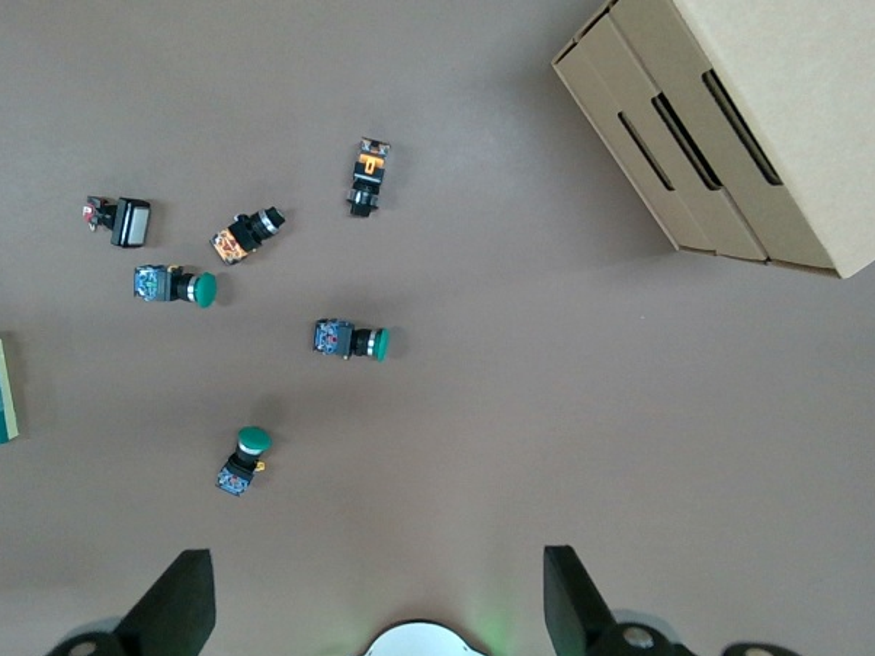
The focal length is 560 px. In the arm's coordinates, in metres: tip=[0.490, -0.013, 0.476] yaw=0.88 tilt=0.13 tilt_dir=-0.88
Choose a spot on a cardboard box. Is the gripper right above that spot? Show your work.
Cardboard box: pixel (760, 118)
Where the gripper would land: (412, 302)
Gap right in the image ~ 0.223 m
Gap up in the image ~ 0.154 m
Image right, in the arm's axes = (cos(yaw), sin(yaw)) = (cos(0.88), sin(0.88)) = (0.637, 0.771)
Image up, in the arm's axes = (-sin(yaw), cos(yaw)) = (-0.771, 0.637)
Move = gap right * image right + gap up * image up = 0.223 * (0.637, 0.771) + 0.154 * (-0.771, 0.637) = (0.023, 0.270) m
Goal = tip + move = (0.490, -0.013) + (0.023, 0.270) = (0.513, 0.257) m
Length of the move = sqrt(0.023**2 + 0.270**2) = 0.271 m
Lined up (within 0.02 m)? 0.271 >= 0.02, so no
